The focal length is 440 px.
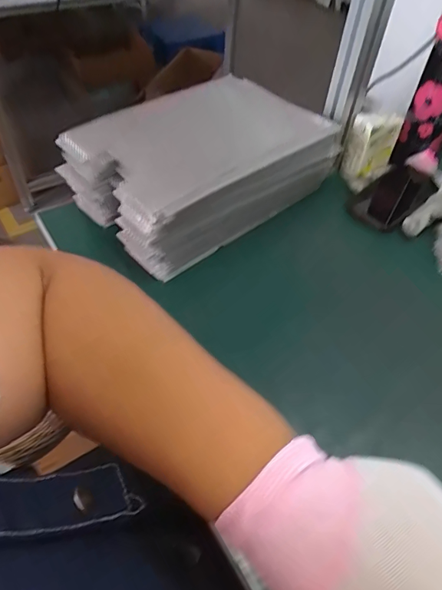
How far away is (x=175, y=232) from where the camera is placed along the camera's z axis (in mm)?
556

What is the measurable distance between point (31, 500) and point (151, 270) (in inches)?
15.77

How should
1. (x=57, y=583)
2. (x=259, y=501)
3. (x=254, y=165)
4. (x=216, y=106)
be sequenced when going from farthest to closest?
1. (x=216, y=106)
2. (x=254, y=165)
3. (x=57, y=583)
4. (x=259, y=501)

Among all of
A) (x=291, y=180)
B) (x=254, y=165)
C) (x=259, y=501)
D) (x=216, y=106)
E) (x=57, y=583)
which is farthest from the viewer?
(x=216, y=106)

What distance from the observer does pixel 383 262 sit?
0.636m

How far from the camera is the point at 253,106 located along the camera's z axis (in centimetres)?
73.3

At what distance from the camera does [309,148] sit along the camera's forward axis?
0.638 metres

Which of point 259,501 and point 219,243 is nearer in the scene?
point 259,501

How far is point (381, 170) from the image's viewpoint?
0.744 metres

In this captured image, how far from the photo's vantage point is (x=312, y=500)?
0.196 m

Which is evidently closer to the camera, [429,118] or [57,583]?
[57,583]

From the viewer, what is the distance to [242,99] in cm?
73.4

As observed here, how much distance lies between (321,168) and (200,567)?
0.563 metres

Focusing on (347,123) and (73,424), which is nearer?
(73,424)

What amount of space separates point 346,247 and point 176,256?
0.244m

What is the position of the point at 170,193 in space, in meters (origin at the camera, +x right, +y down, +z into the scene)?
(-0.067, -0.136, 0.593)

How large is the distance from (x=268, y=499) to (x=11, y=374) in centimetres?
16.9

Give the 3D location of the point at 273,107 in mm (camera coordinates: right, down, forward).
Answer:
(87, -310, 734)

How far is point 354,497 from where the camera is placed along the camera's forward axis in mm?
198

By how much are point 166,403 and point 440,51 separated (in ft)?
2.239

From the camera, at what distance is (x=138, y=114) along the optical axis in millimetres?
646

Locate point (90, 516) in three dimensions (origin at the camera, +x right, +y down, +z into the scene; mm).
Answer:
(-64, 109, 219)

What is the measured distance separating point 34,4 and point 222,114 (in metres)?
1.288
